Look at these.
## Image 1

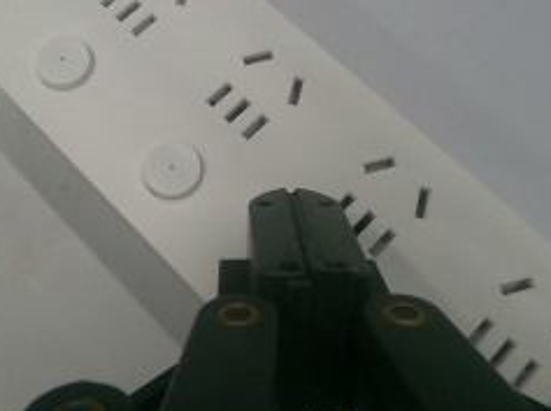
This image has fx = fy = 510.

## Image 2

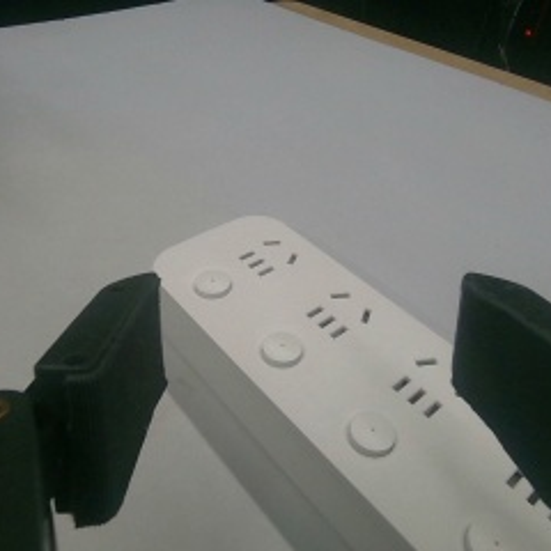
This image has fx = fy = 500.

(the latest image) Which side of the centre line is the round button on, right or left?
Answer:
right
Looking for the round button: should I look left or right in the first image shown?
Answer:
left
